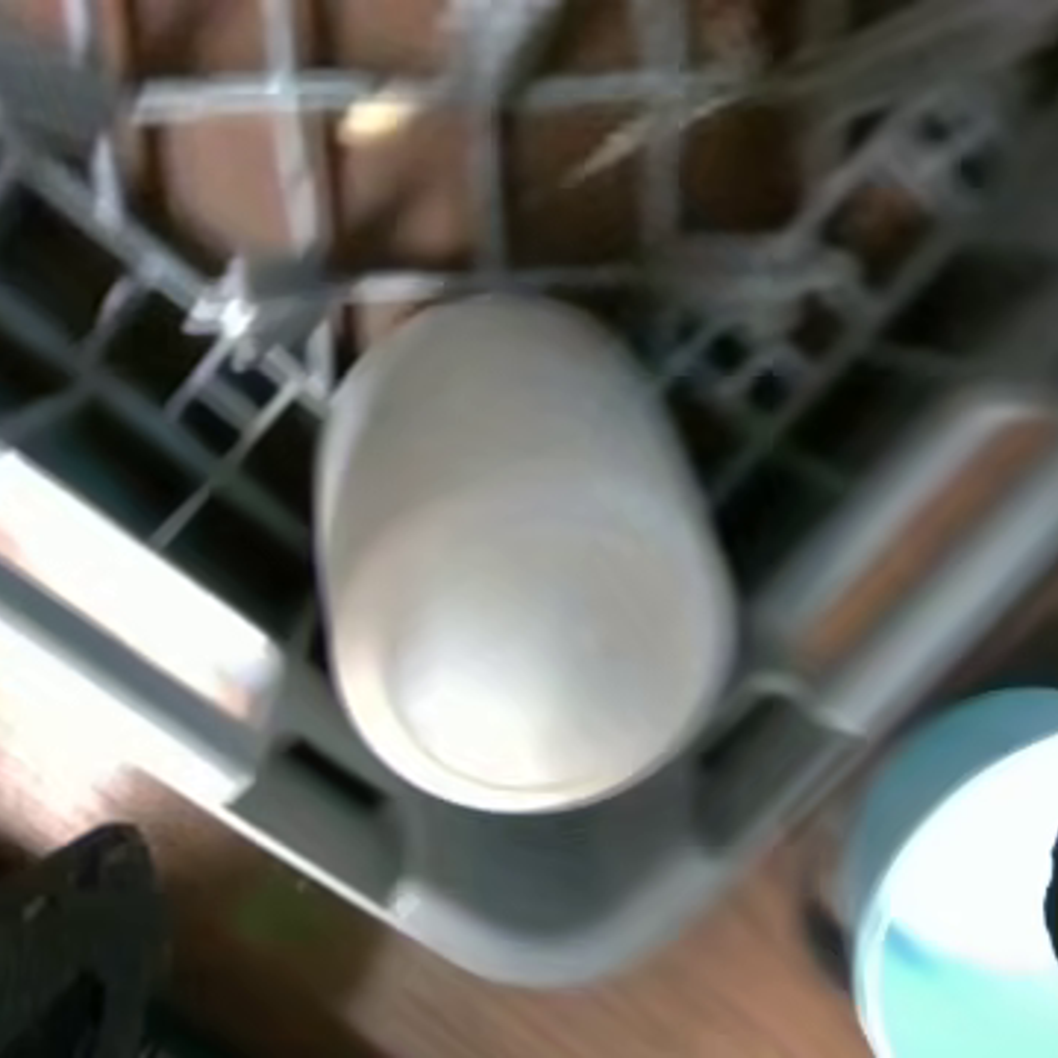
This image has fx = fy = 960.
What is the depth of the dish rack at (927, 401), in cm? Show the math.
Real size ≈ 17.4 cm
Edge pixels: (584, 78), (588, 977)
Size in the image = √((588 − 584)² + (977 − 78)²) = 899 px
Depth = focal length × real size ÷ size in the image = 960 × 17.4 ÷ 899 = 18.6 cm
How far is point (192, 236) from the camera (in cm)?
19.7
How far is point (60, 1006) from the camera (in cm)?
8.0
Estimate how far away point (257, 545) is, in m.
0.212
